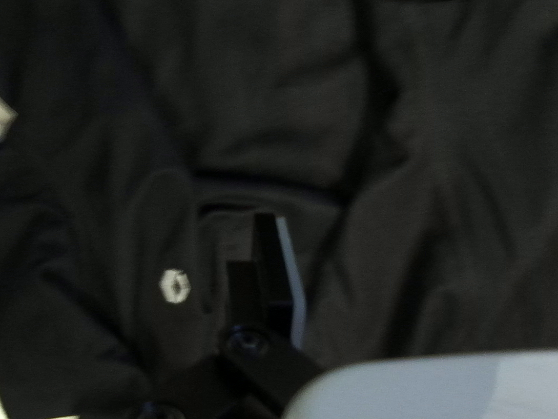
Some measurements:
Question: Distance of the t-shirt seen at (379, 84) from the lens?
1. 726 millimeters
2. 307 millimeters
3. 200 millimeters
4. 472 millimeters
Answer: 2.

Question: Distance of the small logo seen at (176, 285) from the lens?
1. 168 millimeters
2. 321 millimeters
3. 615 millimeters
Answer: 2.

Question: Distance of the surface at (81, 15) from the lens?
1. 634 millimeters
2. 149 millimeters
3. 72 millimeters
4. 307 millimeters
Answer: 4.

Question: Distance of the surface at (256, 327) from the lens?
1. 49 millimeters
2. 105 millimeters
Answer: 2.

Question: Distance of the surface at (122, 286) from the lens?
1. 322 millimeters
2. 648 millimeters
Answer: 1.

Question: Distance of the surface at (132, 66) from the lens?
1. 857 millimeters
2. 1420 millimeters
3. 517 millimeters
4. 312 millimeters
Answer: 4.

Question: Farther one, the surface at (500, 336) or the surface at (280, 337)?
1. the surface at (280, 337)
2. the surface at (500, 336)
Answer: 2.

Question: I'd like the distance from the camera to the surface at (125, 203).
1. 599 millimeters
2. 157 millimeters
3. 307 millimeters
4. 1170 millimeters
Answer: 3.

